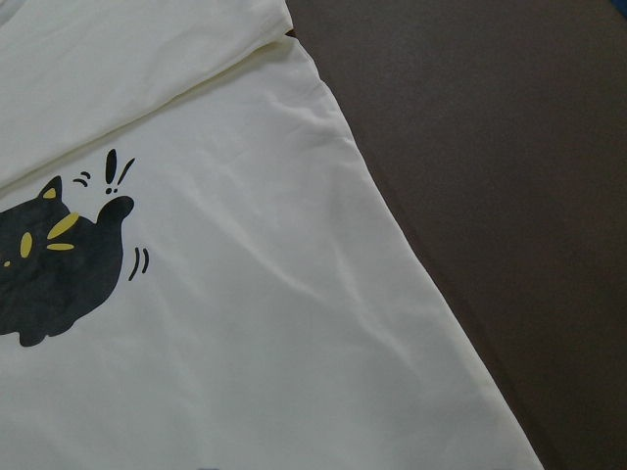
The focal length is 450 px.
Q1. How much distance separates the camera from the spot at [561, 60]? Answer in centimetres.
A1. Approximately 24.4 centimetres

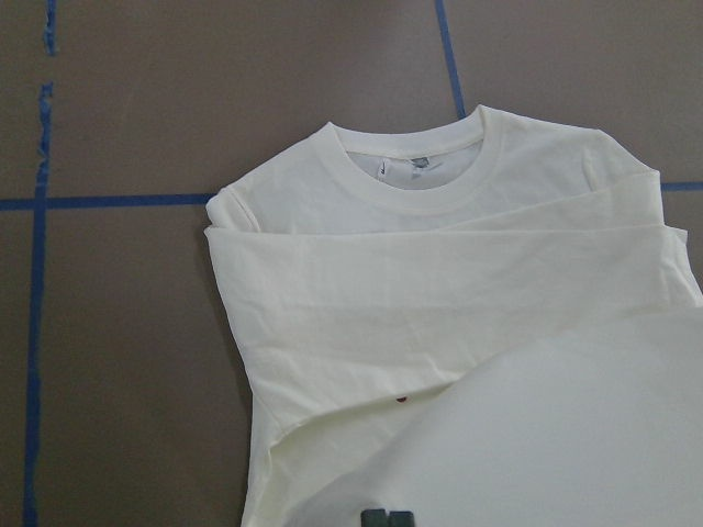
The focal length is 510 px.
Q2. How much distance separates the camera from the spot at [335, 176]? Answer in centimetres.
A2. Approximately 48.4 centimetres

